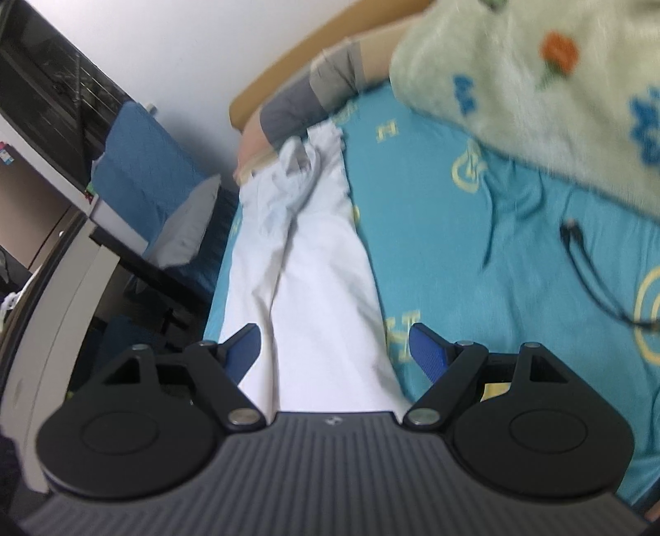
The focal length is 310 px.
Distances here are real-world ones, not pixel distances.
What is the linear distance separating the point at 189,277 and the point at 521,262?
0.952 metres

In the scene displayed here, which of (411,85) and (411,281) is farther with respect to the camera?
(411,85)

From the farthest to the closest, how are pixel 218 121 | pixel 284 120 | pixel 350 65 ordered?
1. pixel 218 121
2. pixel 284 120
3. pixel 350 65

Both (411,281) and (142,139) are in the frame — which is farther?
(142,139)

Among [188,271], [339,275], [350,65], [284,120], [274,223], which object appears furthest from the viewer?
[188,271]

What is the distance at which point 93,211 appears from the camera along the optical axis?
1.471m

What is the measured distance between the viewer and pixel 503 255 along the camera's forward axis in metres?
0.235

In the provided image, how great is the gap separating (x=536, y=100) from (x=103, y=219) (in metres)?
2.113

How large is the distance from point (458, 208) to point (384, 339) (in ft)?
0.515

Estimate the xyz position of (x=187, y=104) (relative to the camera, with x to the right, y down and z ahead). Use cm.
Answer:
(-61.6, -63.7, 105.5)

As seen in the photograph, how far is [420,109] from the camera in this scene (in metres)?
0.403

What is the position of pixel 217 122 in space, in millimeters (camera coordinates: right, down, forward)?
(-489, -559, 1121)

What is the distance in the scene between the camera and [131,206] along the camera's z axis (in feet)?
4.295

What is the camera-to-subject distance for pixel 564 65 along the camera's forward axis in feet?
0.543

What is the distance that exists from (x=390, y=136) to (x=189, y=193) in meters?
0.940

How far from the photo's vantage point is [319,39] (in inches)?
31.92

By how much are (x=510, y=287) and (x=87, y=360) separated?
1.349 metres

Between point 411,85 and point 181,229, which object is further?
point 181,229

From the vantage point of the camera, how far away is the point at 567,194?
0.234 meters

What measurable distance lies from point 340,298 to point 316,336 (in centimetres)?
4.4

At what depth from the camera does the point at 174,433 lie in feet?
0.153

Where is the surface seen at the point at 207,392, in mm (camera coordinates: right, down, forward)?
(-31, 33, 65)

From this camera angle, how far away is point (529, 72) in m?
0.206
